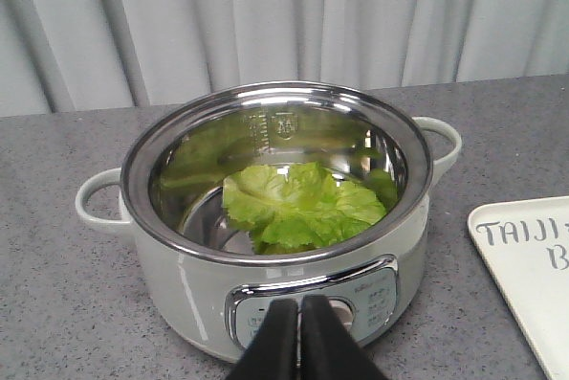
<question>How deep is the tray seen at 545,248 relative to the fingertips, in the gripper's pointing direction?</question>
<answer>Approx. 0.302 m.</answer>
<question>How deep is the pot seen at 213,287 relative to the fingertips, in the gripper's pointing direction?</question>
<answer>Approx. 0.159 m.</answer>
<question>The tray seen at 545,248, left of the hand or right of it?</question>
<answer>Right.</answer>
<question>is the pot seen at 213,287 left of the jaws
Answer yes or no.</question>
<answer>Yes.</answer>
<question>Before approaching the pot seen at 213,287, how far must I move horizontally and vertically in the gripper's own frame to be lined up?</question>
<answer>Left by 0.049 m, then down by 0.083 m.</answer>
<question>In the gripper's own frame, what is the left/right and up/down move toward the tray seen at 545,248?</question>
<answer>Right by 0.243 m, then down by 0.129 m.</answer>
